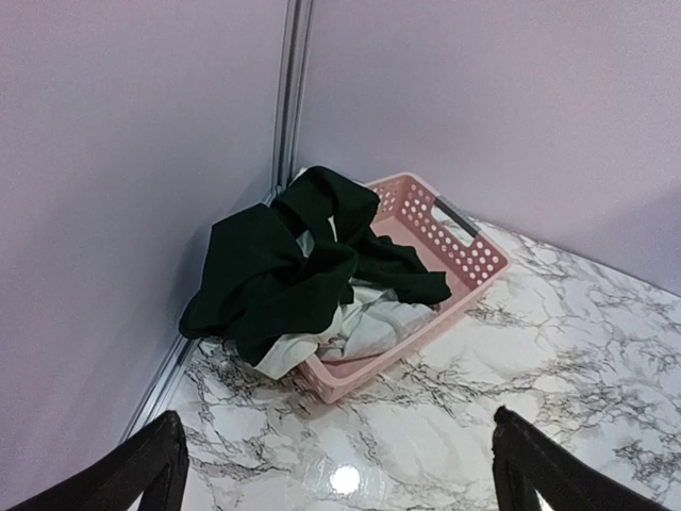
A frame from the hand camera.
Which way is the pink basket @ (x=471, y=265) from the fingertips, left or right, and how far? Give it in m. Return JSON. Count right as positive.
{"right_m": 0.185}

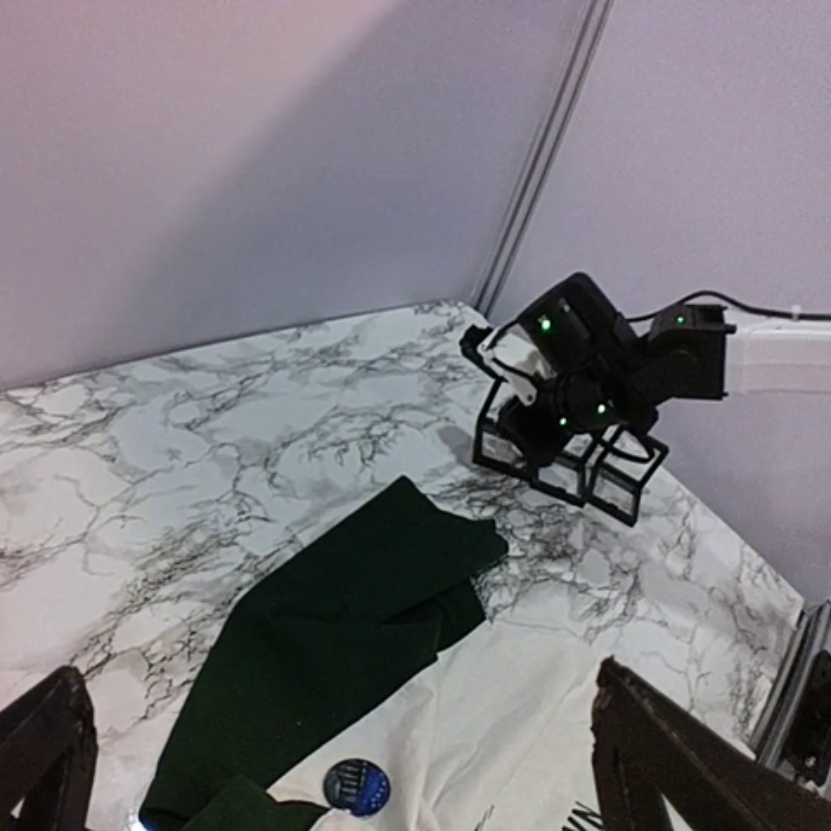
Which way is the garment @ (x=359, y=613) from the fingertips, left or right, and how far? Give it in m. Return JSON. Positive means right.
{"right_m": 0.013}

